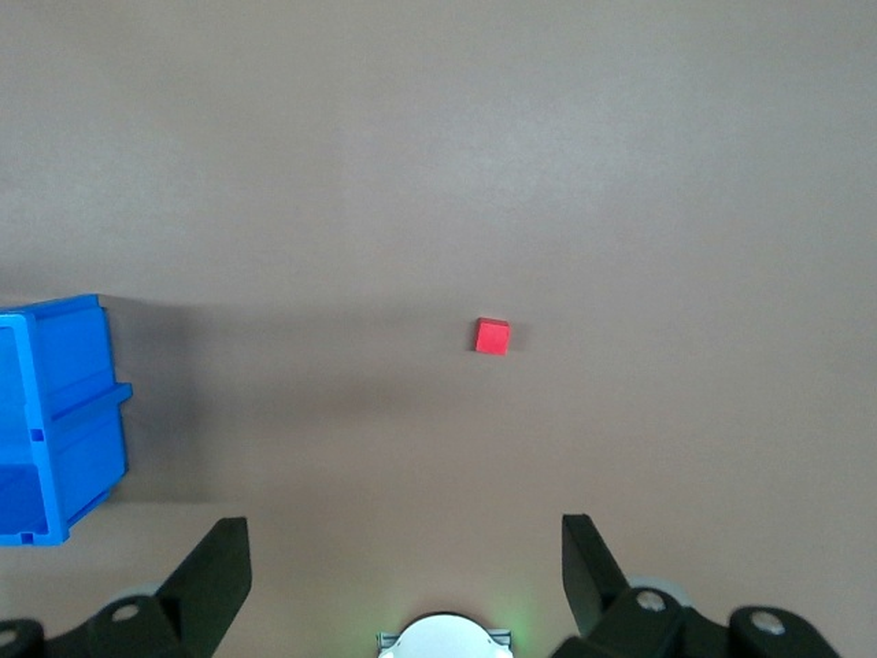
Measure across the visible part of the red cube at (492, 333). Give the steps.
Physical size ≈ 3.8 cm
Edges: (490, 352), (494, 320)
Size in pixels = sqrt((494 - 490)^2 + (352 - 320)^2) = 32 px
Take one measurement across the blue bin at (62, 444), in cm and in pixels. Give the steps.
Physical size ≈ 25.9 cm
Edges: (65, 299), (65, 539)
Size in pixels = 539 - 299 = 240 px
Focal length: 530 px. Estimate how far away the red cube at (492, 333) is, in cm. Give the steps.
Distance from the camera = focal length * physical size / size in pixels = 530 * 3.8 / 32 = 62.9 cm
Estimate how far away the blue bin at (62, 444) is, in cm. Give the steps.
Distance from the camera = focal length * physical size / size in pixels = 530 * 25.9 / 240 = 57.2 cm
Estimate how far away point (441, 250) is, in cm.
63.5
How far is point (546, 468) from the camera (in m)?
0.69
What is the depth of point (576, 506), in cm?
70.0
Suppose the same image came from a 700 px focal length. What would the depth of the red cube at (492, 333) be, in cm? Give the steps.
Distance from the camera = focal length * physical size / size in pixels = 700 * 3.8 / 32 = 83.1 cm
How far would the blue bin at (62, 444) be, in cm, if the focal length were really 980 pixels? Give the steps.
Distance from the camera = focal length * physical size / size in pixels = 980 * 25.9 / 240 = 105.8 cm
